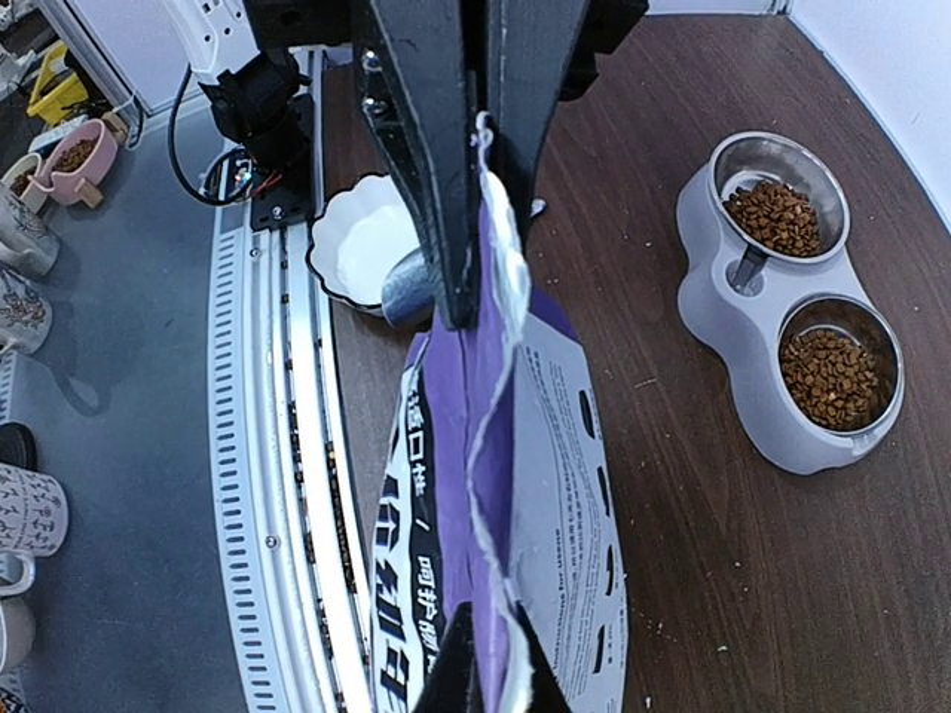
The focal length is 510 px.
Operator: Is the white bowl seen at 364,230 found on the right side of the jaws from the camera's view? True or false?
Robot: false
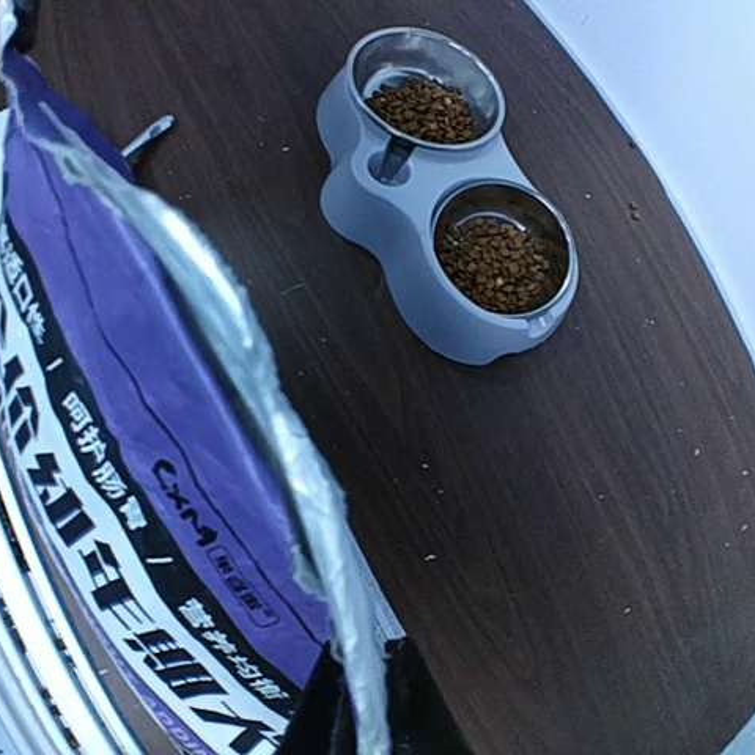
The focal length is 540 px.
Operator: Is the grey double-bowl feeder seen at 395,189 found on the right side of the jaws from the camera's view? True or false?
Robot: true
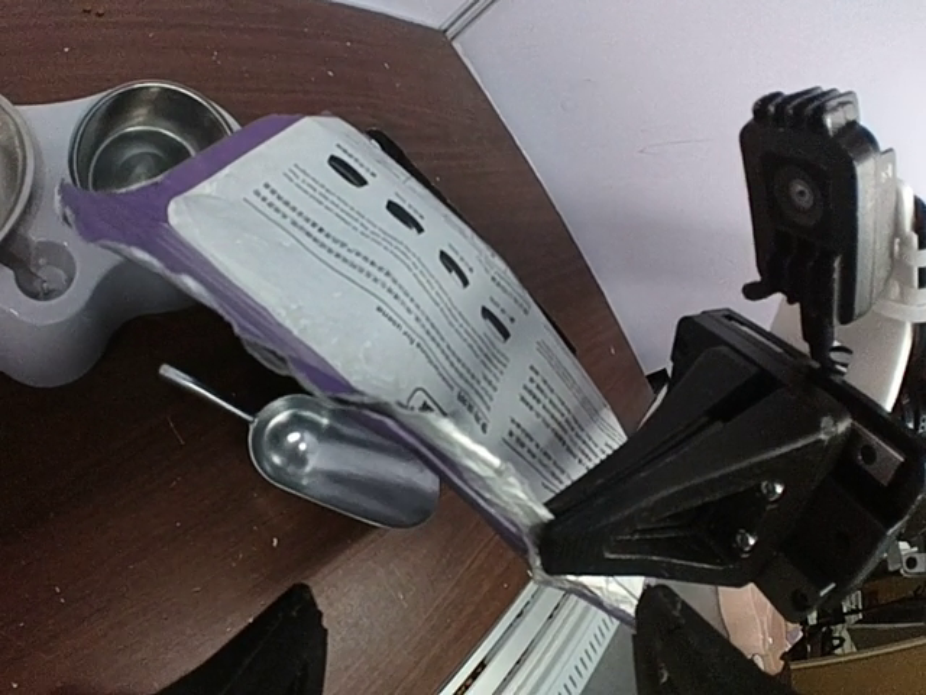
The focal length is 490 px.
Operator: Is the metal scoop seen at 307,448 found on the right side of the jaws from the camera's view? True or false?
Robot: false
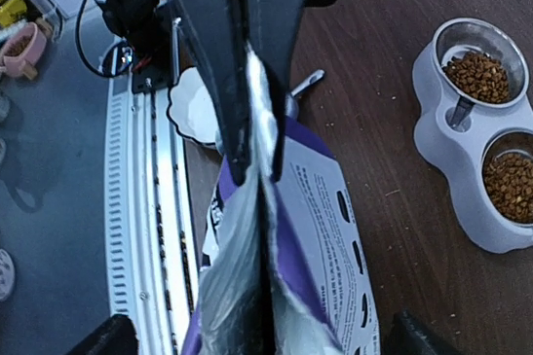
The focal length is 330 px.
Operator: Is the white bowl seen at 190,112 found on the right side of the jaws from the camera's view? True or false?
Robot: false
